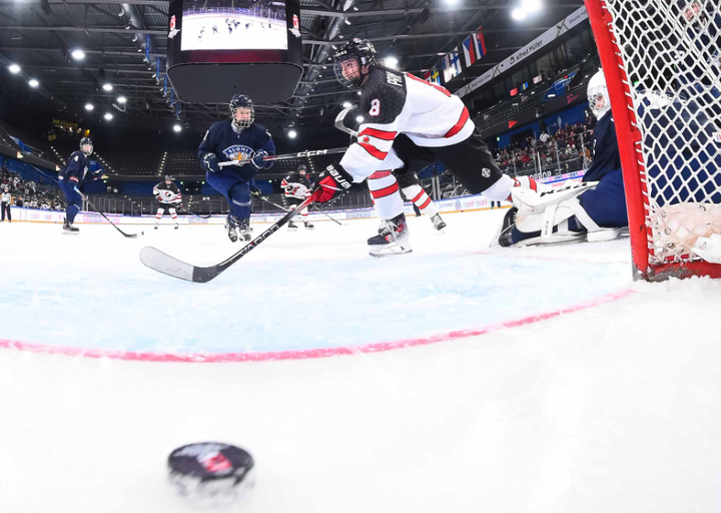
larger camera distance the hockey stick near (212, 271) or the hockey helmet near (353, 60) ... The hockey helmet
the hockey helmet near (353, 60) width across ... 0.20 m
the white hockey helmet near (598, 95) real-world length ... 0.28 m
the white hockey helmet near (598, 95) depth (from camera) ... 3.02 m
